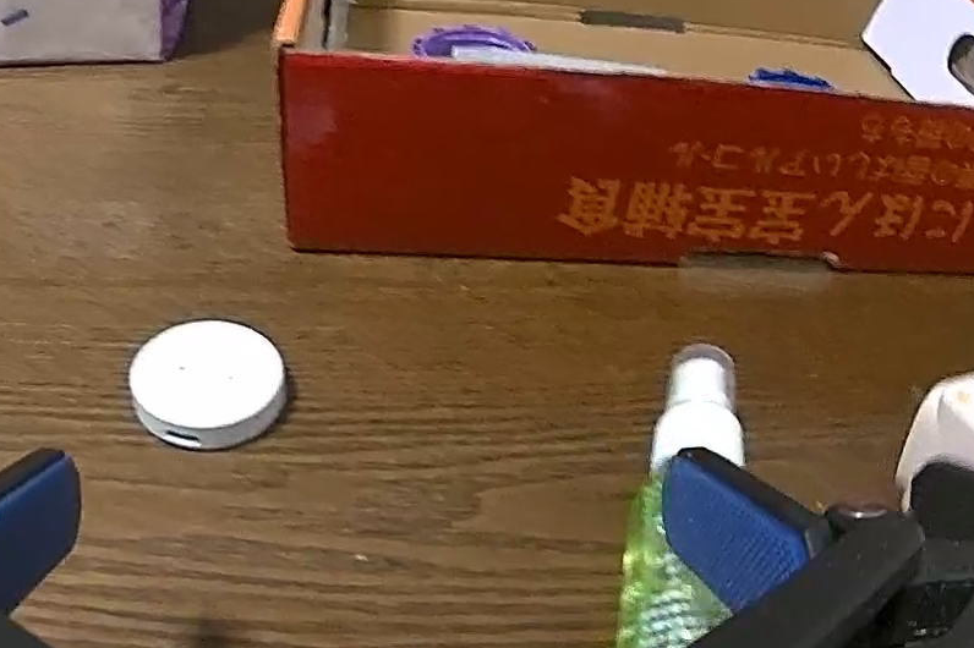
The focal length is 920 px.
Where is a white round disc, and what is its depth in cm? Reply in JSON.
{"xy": [211, 384], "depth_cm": 23.5}
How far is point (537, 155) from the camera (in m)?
0.273
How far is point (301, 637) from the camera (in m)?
0.185
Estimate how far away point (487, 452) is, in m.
0.231
